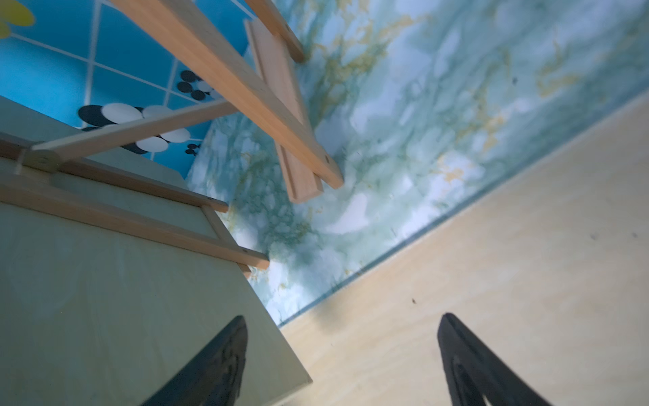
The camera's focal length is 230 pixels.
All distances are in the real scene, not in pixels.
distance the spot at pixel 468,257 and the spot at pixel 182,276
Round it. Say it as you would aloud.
Twenty-five centimetres
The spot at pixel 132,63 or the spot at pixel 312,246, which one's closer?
The spot at pixel 312,246
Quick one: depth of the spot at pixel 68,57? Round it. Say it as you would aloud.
Thirty-three centimetres
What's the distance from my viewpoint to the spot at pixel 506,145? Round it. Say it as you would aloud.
Fourteen centimetres
